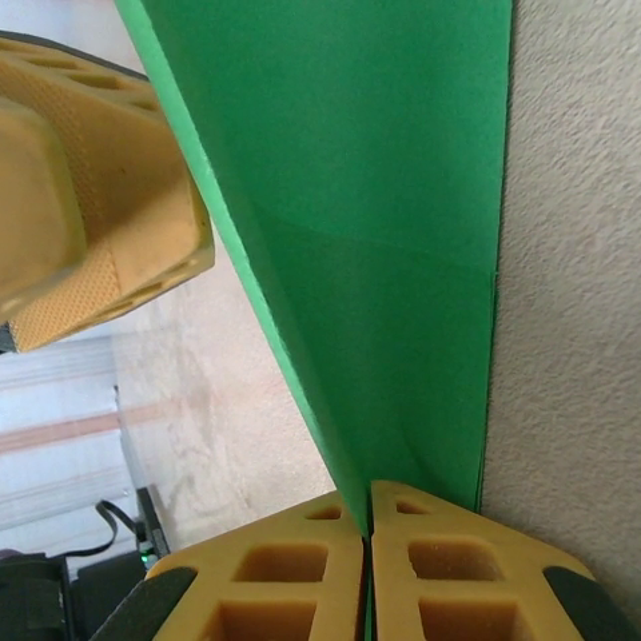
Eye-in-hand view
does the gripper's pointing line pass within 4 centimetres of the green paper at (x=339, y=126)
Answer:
No.
